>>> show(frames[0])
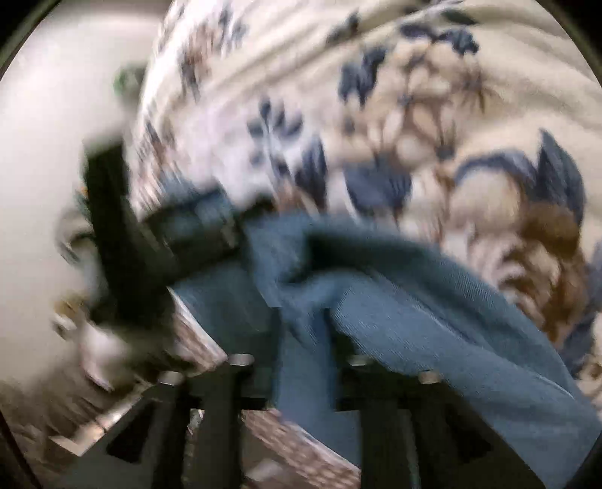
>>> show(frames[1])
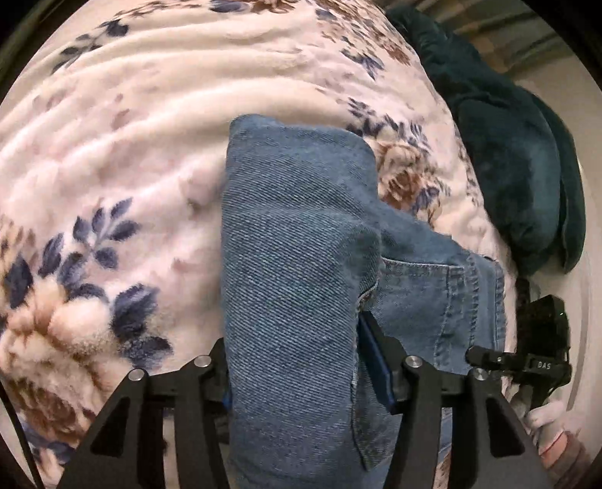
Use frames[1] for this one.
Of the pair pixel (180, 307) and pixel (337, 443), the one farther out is pixel (180, 307).
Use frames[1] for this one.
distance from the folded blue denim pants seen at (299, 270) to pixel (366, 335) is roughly 0.043 m
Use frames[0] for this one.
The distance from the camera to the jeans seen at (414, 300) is 0.102 m.
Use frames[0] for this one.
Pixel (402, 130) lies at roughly 0.090 m from the camera.
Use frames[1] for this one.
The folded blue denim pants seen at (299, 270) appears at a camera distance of 0.082 m.
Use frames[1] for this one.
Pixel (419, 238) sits 0.155 m from the camera.
